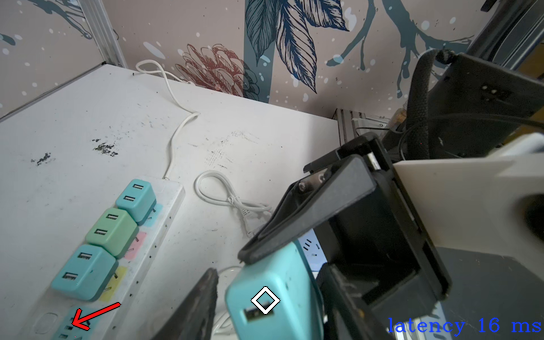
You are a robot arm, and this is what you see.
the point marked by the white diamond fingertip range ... 1.0 inches
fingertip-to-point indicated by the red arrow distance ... 9.9 inches
